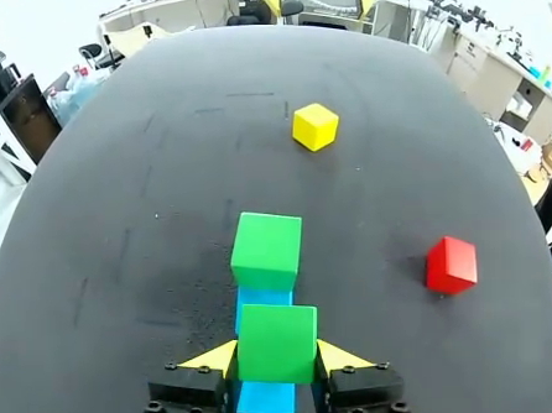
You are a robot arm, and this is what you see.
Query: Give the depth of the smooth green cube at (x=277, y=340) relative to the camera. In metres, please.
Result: It's about 0.091 m away.
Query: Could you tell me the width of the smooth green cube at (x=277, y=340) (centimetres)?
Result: 3.0 cm
